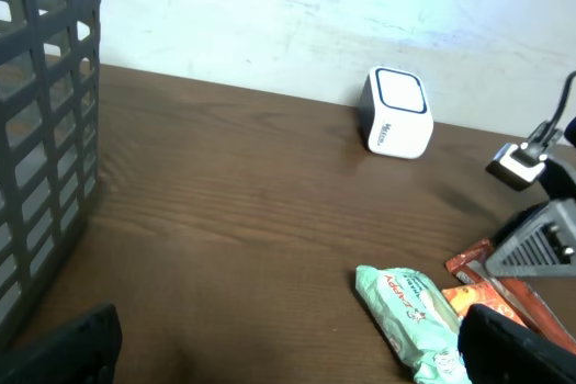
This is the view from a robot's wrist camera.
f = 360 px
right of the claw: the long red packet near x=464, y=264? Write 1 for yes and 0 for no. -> 1
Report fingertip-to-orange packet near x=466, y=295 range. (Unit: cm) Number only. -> 26.0
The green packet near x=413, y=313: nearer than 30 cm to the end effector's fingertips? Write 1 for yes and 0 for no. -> 1
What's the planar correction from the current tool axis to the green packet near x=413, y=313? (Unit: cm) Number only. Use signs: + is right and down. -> (9.2, 11.6)
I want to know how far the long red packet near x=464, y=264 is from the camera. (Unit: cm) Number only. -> 34.8
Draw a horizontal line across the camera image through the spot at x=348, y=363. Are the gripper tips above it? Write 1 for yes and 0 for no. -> 1
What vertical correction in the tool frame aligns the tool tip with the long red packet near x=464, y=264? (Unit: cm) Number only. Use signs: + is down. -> 13.9
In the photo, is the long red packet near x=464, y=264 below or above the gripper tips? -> above
